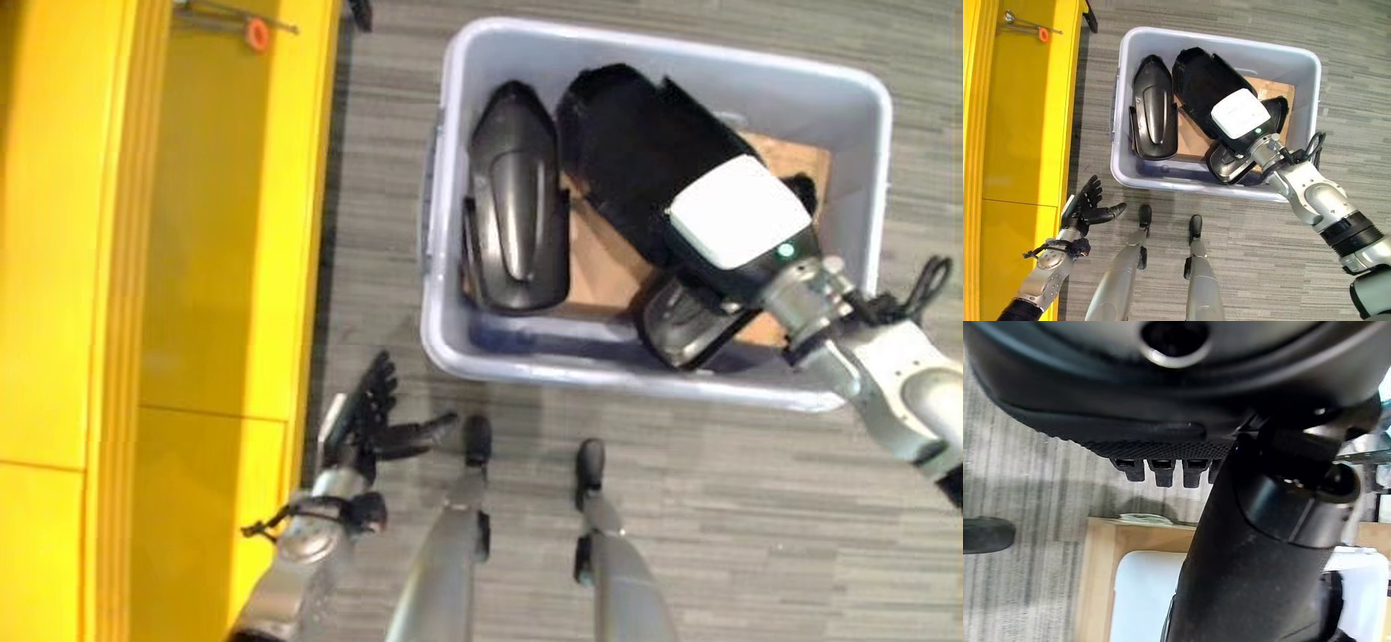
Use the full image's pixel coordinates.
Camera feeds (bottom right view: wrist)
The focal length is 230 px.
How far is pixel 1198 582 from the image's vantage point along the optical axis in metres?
0.086

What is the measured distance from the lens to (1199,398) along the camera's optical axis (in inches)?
2.20

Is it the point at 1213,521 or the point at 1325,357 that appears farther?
the point at 1213,521

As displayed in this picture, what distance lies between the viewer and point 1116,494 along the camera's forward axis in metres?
0.569

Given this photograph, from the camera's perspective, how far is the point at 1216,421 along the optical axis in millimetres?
63

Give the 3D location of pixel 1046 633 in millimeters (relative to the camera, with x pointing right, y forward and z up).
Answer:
(-284, 490, -332)

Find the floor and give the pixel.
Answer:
(999, 473)

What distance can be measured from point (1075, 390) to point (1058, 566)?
549mm

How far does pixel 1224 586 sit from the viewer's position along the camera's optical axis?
0.260 feet

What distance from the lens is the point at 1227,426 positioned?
65mm

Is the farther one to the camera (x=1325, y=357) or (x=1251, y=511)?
(x=1251, y=511)

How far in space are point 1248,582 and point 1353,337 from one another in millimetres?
69

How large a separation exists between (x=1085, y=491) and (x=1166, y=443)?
0.490m

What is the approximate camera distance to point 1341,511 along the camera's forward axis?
6.1cm

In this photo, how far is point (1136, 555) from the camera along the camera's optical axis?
40.4 centimetres

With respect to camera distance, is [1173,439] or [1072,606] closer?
[1173,439]

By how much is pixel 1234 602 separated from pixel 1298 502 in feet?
0.142

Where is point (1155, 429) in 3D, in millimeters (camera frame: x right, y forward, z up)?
(-6, 68, 15)
